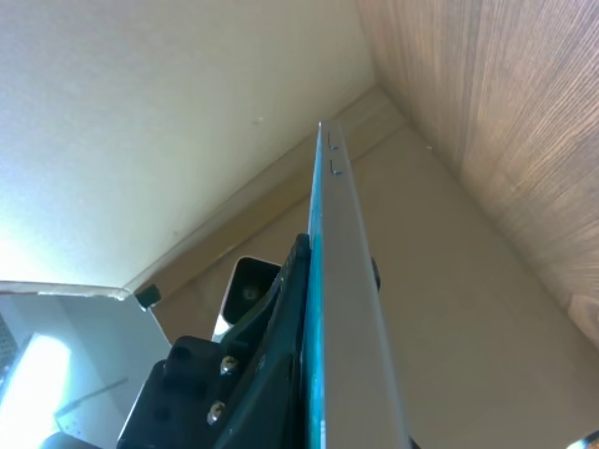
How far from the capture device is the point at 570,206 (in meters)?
0.422

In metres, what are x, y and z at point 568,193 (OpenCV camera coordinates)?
(0.286, -0.033, 0.411)

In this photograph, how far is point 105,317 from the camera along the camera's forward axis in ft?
9.066

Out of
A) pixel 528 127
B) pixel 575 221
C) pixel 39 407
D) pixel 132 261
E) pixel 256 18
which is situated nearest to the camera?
pixel 528 127

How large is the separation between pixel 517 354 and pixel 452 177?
1.186 feet

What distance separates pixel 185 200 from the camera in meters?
0.847

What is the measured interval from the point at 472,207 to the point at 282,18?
1.653 ft

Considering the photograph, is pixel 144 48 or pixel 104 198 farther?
pixel 104 198

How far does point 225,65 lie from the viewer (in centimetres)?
58.8

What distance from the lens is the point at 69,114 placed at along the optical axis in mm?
508

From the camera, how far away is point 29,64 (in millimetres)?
429

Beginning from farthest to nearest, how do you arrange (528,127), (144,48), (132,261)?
(132,261) → (144,48) → (528,127)

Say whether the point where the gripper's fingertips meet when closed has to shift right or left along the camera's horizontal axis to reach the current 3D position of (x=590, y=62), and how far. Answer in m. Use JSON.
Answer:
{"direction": "right", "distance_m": 0.191}

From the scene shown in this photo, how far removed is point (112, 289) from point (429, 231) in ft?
2.481

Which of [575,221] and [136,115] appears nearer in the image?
[575,221]

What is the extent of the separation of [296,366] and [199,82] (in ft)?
1.881

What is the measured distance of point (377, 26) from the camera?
617 mm

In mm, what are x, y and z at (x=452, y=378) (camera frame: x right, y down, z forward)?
(288, 290, 743)

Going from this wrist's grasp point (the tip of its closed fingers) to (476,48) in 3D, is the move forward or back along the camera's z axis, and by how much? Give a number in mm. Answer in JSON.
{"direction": "forward", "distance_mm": 291}

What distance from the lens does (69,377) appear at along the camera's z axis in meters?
2.564

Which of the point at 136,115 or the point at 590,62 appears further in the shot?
the point at 136,115

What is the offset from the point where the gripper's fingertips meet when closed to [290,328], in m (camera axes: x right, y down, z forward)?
(-0.008, -0.009, 0.007)

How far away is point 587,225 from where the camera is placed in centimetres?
41.5

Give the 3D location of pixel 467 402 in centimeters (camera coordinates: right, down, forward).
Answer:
(31.2, 33.0, 73.0)

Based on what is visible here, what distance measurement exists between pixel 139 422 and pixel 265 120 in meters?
0.667

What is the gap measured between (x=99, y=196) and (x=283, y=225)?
0.390 meters

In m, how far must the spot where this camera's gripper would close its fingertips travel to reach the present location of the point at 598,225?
0.424
